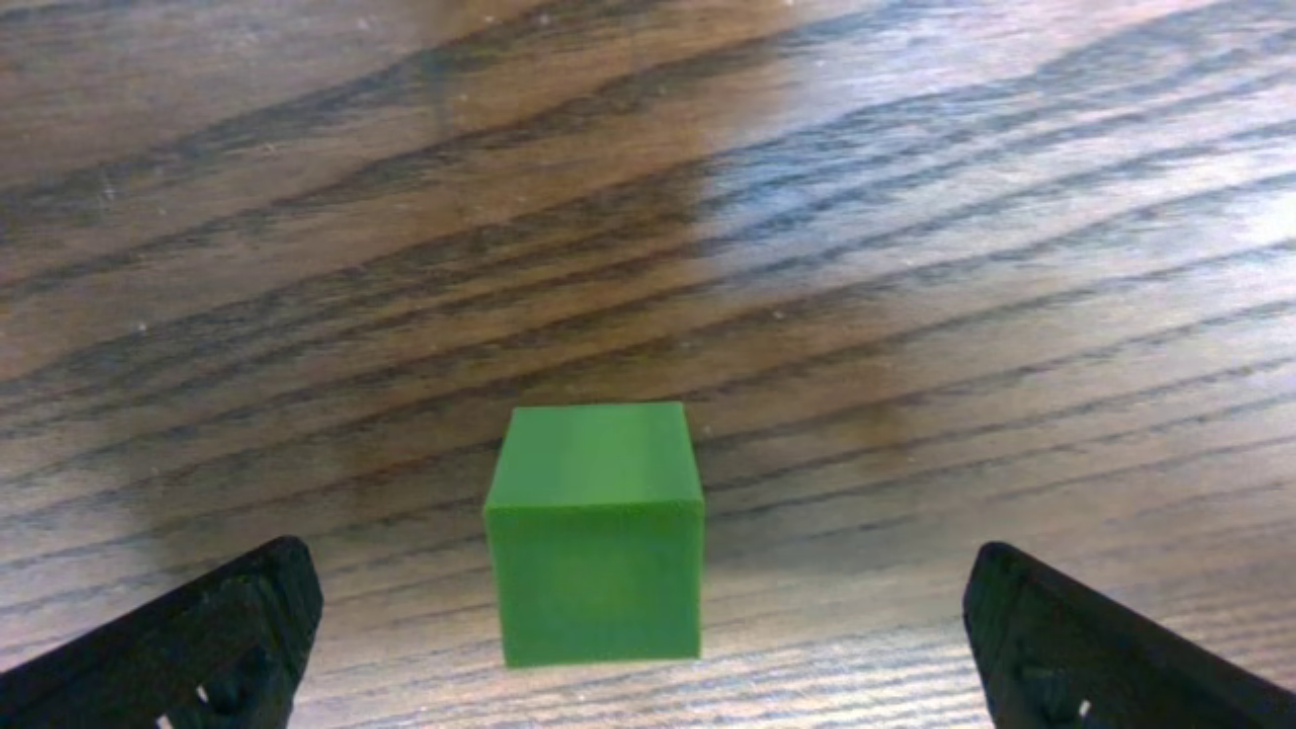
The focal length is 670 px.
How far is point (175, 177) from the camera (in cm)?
8.6
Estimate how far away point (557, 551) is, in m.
0.081
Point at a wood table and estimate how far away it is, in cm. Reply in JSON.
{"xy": [973, 244], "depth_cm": 9.5}
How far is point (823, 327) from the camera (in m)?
0.099
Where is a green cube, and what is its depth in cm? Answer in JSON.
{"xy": [596, 531], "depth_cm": 8.0}
